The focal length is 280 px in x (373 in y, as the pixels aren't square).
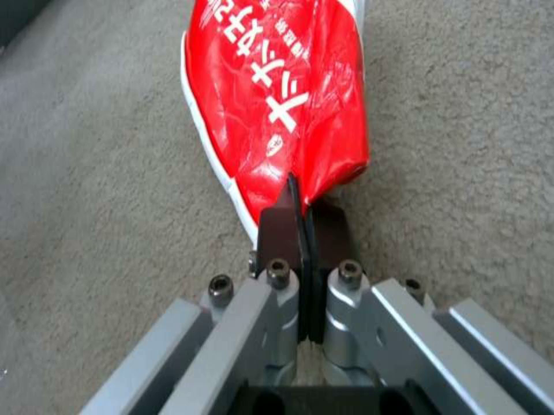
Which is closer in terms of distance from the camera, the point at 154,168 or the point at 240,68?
the point at 240,68

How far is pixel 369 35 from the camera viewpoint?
18.9 cm

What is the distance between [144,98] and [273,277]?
0.214 metres

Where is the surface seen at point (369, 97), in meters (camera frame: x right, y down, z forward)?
(0.055, -0.051, 0.171)

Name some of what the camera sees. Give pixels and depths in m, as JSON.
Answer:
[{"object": "red wrapper", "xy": [277, 97], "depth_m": 0.141}]

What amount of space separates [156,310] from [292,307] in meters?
0.103

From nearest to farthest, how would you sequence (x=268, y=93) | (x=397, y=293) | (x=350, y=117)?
1. (x=397, y=293)
2. (x=350, y=117)
3. (x=268, y=93)

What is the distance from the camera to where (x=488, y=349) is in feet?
0.218

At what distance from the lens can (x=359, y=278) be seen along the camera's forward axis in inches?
3.58

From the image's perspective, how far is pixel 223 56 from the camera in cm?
15.9

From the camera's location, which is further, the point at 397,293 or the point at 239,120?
the point at 239,120

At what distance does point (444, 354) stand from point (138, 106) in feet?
0.844

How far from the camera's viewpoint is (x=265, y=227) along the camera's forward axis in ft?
0.356

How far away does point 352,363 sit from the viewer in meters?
0.095

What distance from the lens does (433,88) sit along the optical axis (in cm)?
15.9

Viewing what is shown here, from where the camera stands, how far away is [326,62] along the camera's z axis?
0.398ft

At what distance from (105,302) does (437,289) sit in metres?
0.185

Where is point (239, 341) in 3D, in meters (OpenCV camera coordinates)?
(-0.009, 0.023, 0.065)
